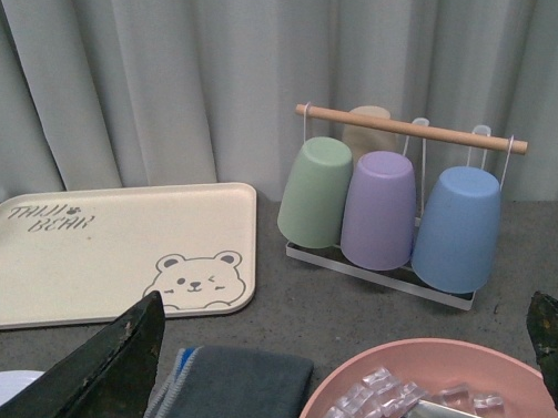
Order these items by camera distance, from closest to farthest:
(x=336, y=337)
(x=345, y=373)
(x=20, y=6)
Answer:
(x=345, y=373), (x=336, y=337), (x=20, y=6)

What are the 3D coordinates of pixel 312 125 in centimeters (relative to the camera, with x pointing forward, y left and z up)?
(55.0, -4.2, 10.4)

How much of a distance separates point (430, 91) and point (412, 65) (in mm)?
70

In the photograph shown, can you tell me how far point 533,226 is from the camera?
591 millimetres

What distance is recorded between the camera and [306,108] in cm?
51.4

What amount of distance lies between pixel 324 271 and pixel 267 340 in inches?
4.77

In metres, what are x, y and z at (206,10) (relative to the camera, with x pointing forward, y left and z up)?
(0.554, 0.090, 0.250)

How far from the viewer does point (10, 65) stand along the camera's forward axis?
0.584m

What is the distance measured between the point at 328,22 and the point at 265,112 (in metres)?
0.142

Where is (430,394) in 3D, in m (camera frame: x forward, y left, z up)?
(0.316, -0.111, -0.135)

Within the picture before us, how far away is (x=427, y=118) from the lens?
0.639 meters

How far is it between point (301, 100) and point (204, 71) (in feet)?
0.447

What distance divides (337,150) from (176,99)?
26.3 centimetres

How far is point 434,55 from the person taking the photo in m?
0.591

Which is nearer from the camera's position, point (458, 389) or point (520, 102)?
point (458, 389)

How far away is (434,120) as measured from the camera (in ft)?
2.087

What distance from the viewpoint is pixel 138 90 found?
1.929 ft

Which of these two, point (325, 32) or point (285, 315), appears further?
point (325, 32)

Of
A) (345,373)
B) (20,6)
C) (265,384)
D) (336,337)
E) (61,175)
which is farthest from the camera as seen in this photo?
(61,175)

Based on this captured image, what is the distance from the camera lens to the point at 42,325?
1.577 ft

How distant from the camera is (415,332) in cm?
44.5

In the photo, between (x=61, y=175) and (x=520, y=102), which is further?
(x=61, y=175)

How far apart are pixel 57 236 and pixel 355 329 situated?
42.4cm
